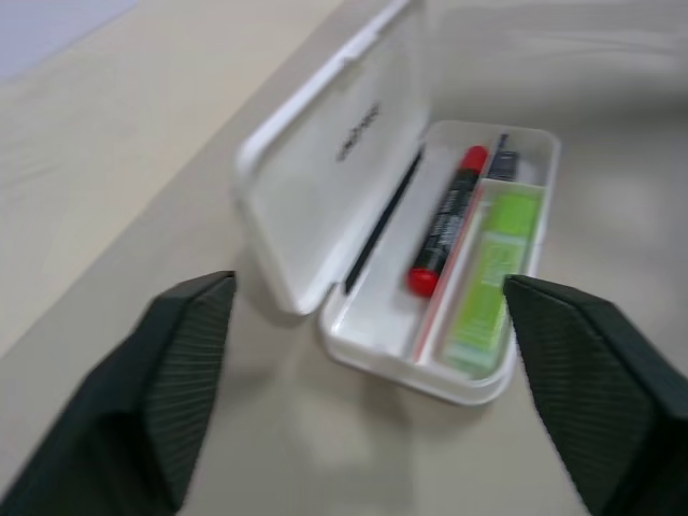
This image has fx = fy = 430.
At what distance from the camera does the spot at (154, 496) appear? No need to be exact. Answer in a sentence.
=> From the lens, the spot at (154, 496) is about 6 cm away.
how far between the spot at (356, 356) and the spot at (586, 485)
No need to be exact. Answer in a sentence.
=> From the spot at (356, 356) to the spot at (586, 485) it is 12 cm.
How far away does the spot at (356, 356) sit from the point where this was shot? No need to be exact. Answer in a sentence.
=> The camera is separated from the spot at (356, 356) by 19 cm.
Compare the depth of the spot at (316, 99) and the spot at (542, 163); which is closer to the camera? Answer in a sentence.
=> Looking at the spot at (316, 99) and the spot at (542, 163), what sits nearer the lens is the spot at (316, 99).
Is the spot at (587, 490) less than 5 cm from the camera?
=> no
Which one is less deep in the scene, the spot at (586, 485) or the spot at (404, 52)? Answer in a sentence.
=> Checking the spot at (586, 485) against the spot at (404, 52), the one with less depth is the spot at (586, 485).
